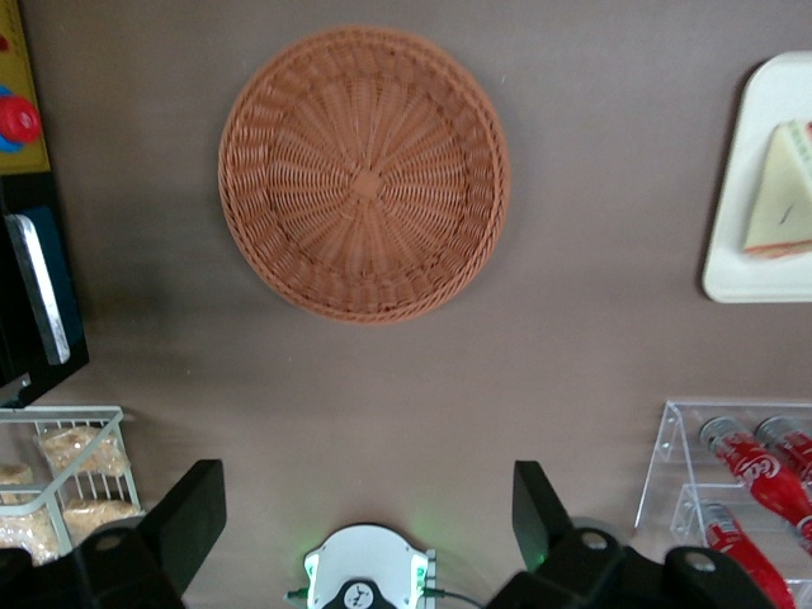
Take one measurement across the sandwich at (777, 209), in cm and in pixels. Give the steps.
Real size ≈ 14.4 cm
Edge pixels: (777, 127), (777, 256)
Size in pixels = 256 − 127 = 129 px
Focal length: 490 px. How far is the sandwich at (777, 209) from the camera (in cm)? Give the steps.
Distance from the camera = focal length × real size ÷ size in pixels = 490 × 14.4 ÷ 129 = 54.7 cm
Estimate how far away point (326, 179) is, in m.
0.534
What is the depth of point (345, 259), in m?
0.569
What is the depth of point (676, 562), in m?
0.096
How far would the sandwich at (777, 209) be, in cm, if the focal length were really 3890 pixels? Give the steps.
Distance from the camera = focal length × real size ÷ size in pixels = 3890 × 14.4 ÷ 129 = 434.2 cm
